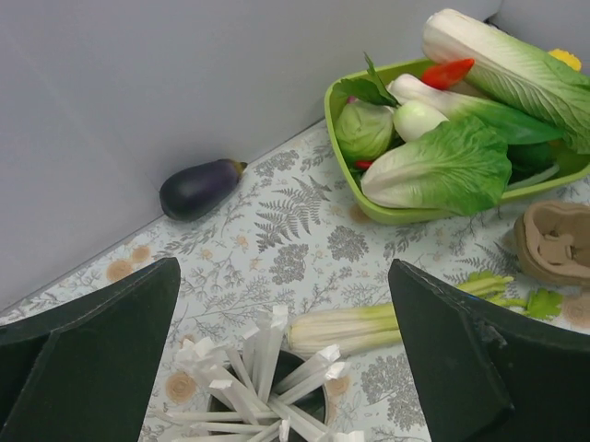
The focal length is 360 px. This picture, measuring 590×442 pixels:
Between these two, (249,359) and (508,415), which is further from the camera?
(249,359)

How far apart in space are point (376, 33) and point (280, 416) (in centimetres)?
58.3

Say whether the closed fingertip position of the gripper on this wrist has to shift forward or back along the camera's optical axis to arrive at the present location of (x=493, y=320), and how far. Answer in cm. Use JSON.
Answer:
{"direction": "back", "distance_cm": 6.6}

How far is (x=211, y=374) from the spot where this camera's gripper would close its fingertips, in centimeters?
18.0

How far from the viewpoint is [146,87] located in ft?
1.421

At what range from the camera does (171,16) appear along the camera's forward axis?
39.0 cm

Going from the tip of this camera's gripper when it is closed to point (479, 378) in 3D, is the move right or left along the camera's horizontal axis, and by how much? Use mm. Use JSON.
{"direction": "right", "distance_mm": 45}

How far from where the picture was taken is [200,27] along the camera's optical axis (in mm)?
417

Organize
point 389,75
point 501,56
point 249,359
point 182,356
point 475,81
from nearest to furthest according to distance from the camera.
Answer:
1. point 182,356
2. point 249,359
3. point 501,56
4. point 475,81
5. point 389,75

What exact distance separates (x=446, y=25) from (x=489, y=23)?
398mm

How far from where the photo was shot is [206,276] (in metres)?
0.540

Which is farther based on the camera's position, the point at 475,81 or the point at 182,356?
the point at 475,81

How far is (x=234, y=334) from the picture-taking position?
1.630 ft

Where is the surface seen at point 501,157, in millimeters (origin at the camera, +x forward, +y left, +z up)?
(421, -251, 78)

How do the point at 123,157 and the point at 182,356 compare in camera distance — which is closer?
the point at 182,356

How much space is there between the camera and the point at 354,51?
1.956ft

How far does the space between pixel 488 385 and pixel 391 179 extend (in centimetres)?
39.6

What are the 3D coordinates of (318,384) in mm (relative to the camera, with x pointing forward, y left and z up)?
(268, -23, -119)

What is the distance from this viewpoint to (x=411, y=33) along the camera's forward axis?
0.651 m

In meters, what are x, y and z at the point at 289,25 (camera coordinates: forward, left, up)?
(0.486, -0.003, 0.269)

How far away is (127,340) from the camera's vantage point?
0.103 meters

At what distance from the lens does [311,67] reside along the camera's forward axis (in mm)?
565

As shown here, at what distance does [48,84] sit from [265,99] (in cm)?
29.0

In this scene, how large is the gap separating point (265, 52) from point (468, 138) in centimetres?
28.9

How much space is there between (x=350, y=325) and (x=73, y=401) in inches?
15.94

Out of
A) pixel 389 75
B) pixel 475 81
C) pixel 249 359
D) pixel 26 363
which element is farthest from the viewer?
pixel 389 75

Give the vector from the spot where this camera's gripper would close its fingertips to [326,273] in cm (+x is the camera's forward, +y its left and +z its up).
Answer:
(37.7, -5.8, -5.4)
